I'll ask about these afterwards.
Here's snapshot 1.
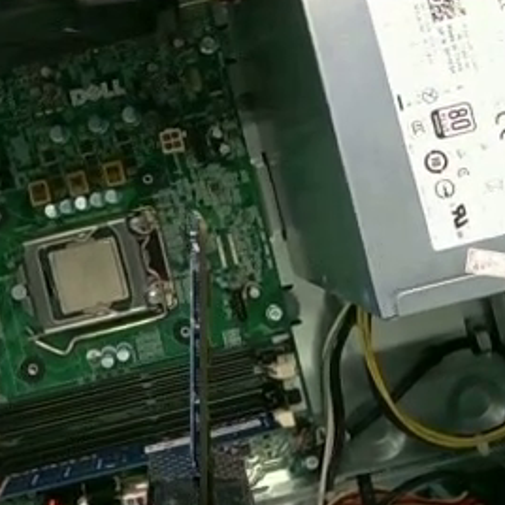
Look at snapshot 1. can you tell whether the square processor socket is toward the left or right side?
left
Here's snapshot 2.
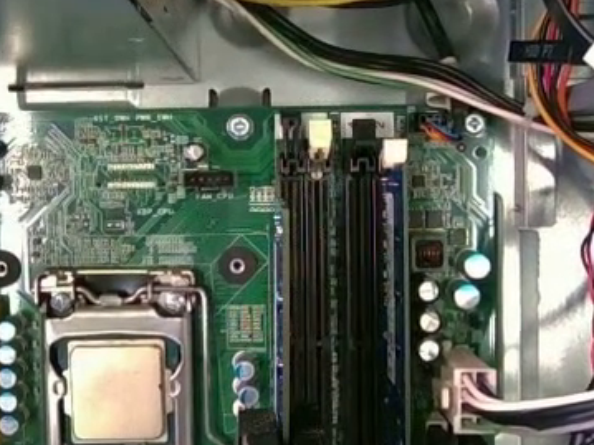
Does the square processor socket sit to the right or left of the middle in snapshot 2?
left
